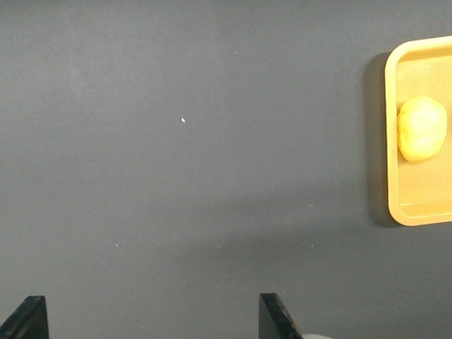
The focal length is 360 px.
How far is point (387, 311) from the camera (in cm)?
58.9
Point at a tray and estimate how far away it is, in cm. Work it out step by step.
Location: (430, 191)
Edge pixels: (429, 39), (429, 223)
Apparent size = 223 - 39 = 184 px
Actual size ≈ 26.4 cm
Distance = focal length * actual size / apparent size = 360 * 26.4 / 184 = 51.7 cm
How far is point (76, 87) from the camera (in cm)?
53.0
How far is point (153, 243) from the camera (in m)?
0.571
